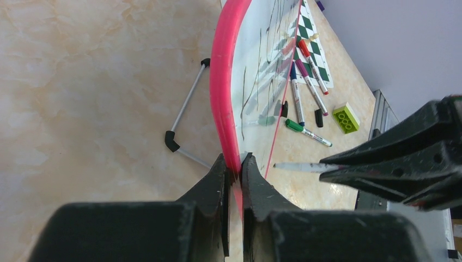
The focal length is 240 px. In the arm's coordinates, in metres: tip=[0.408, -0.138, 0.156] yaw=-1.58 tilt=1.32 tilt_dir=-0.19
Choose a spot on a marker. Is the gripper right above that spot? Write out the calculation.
Marker: pixel (299, 63)
Going straight down, the gripper lands at: (160, 190)
Error right in the picture ≈ 0.272 m
Error up in the picture ≈ 0.298 m
Picture right, in the arm's axes = (cos(yaw), sin(yaw)) = (cos(-1.58), sin(-1.58)) = (-0.009, -1.000)
Picture up, in the arm's axes = (-sin(yaw), cos(yaw)) = (1.000, -0.009)
Move = error right × picture right + error up × picture up = 0.272 × (-0.009, -1.000) + 0.298 × (1.000, -0.009) = (0.296, -0.275) m
Goal = tip + move = (0.408, -0.138) + (0.296, -0.275) = (0.704, -0.413) m
Distance to move = √(0.296² + (-0.275)²) = 0.404 m
Lined up (within 0.02 m)? 0.404 ≥ 0.02, so no
